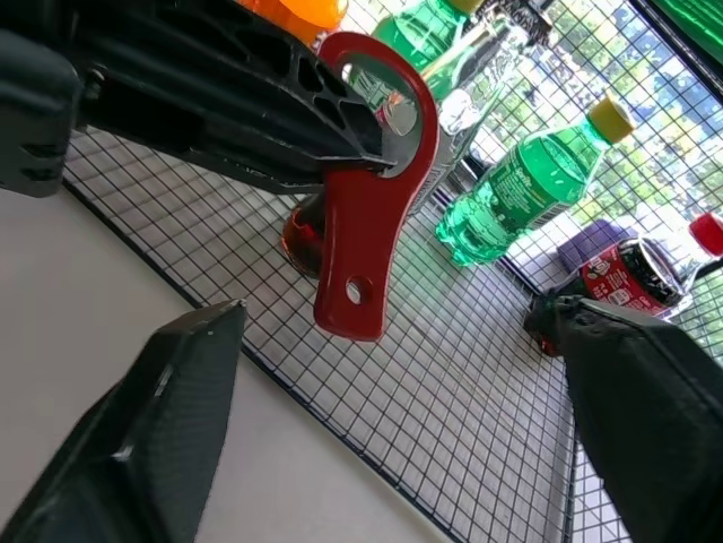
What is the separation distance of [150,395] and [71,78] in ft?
0.167

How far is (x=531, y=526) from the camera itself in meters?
0.266

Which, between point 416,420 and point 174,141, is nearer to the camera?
point 174,141

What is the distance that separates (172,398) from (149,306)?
15.9 cm

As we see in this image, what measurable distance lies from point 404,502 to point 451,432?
0.191 ft

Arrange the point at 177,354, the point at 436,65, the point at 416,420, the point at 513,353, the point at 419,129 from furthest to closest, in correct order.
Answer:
the point at 513,353
the point at 416,420
the point at 436,65
the point at 419,129
the point at 177,354

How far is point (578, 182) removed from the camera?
0.304 metres

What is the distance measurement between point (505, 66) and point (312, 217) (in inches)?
4.91

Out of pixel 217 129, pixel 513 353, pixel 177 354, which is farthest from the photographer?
pixel 513 353

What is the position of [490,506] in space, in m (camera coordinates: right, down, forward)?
(0.078, 0.135, 0.257)

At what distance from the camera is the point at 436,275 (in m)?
0.354

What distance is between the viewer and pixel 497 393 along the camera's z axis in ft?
1.049

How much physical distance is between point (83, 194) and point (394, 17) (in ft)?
0.645

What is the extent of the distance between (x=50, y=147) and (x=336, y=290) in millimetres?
66

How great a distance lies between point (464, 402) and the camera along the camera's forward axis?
294 millimetres

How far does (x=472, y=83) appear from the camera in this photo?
203 millimetres

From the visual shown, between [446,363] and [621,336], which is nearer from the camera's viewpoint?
[621,336]

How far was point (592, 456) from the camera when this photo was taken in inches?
3.21

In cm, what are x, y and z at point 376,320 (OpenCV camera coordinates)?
(0.5, 1.2, 11.6)

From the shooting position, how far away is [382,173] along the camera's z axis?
122 millimetres

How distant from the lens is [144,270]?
0.216 meters

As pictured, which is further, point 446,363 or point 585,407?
point 446,363

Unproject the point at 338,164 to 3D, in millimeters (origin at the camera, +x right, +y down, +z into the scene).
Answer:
(-4, -27, 111)
